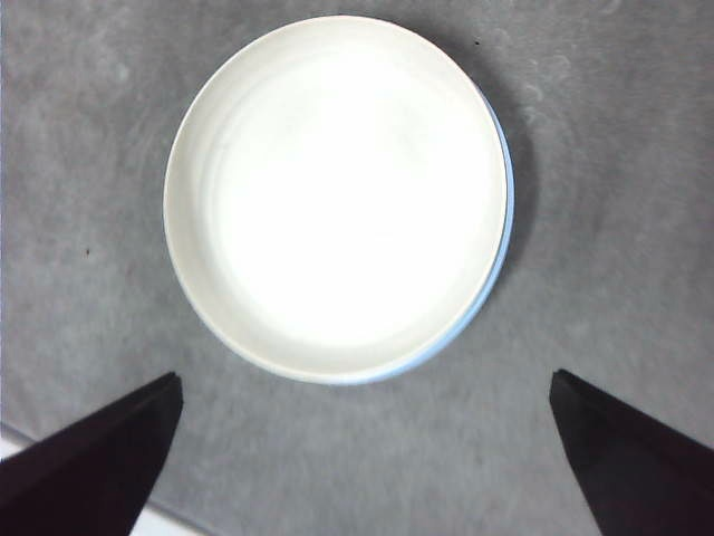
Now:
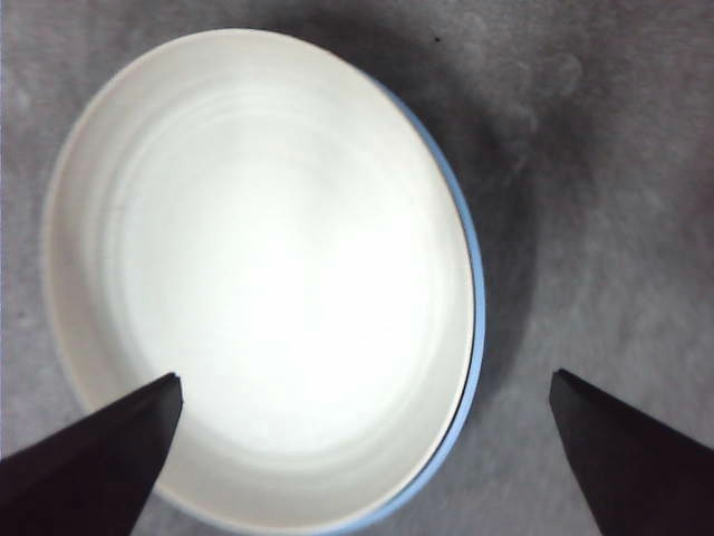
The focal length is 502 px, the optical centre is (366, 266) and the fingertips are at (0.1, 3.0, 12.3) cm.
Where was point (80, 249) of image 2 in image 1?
[190, 180]
